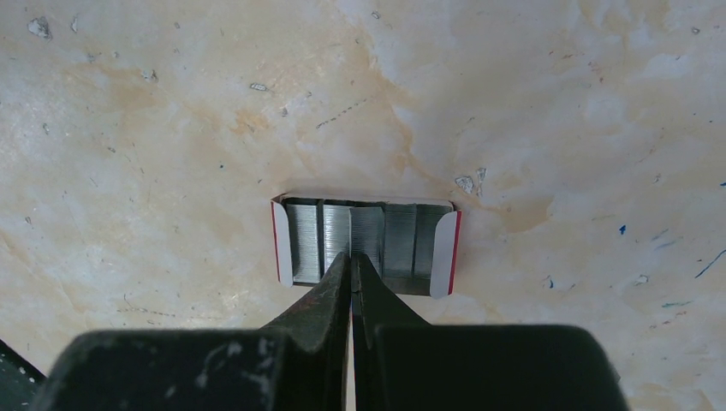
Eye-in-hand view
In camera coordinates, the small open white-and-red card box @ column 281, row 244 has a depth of 0.15 m.
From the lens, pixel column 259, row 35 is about 0.13 m away.
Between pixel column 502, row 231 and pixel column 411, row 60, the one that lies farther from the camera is pixel column 502, row 231.
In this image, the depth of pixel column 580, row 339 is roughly 0.03 m.
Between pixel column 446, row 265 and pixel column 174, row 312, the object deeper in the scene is pixel column 174, row 312.
